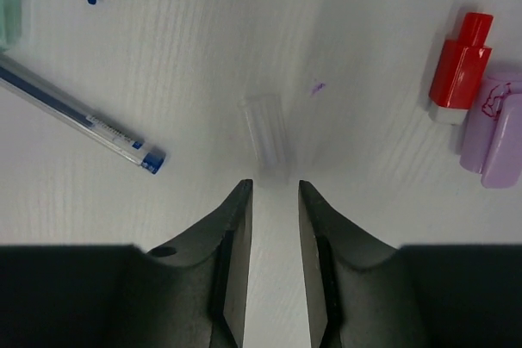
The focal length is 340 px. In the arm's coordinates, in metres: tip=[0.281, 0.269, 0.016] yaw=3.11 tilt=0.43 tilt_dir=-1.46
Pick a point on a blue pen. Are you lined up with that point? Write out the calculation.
Blue pen: pixel (15, 78)
Going straight down, the gripper lands at: (276, 177)
Gap right in the picture ≈ -0.108 m
Gap up in the picture ≈ 0.048 m
Picture right, in the arm's axes = (cos(yaw), sin(yaw)) = (cos(3.11), sin(3.11)) = (-1.000, 0.032)
Picture up, in the arm's axes = (-sin(yaw), cos(yaw)) = (-0.032, -1.000)
Move = gap right * picture right + gap up * picture up = -0.108 * (-1.000, 0.032) + 0.048 * (-0.032, -1.000) = (0.106, -0.051) m
Goal = tip + move = (0.281, 0.269) + (0.106, -0.051) = (0.387, 0.218) m
Length of the move = sqrt(0.106^2 + (-0.051)^2) = 0.118 m
Lined up (within 0.02 m)? 0.118 >= 0.02, so no
